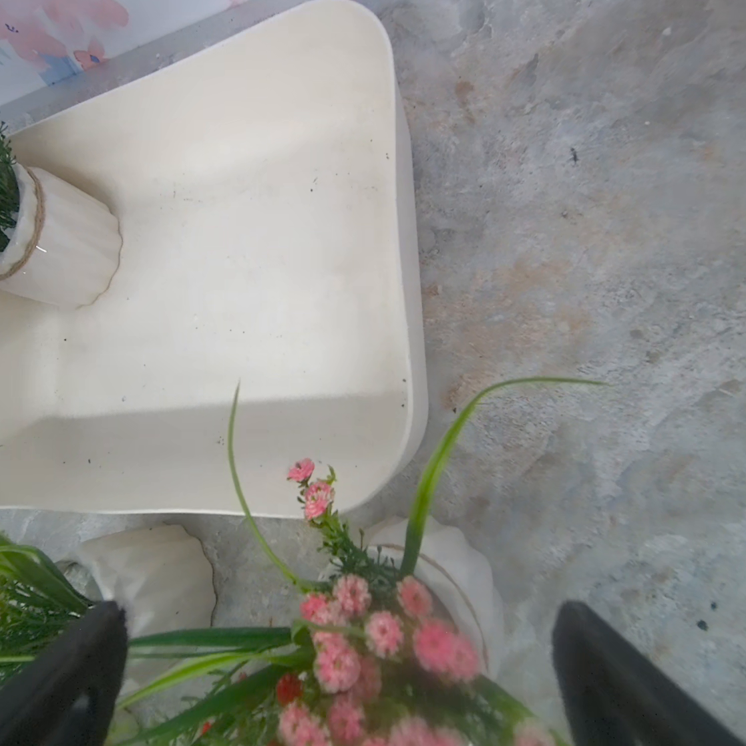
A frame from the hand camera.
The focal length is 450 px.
Query: What planar move lines the claw up with the pink-blossomed pot at x=55, y=265, no forward motion (mm)?
Result: Left 219 millimeters; up 4 millimeters.
Query: Tell me the along-axis distance from the gripper's tips to the pink-blossomed pot at x=55, y=265. I need it in mm.
Result: 267 millimeters.
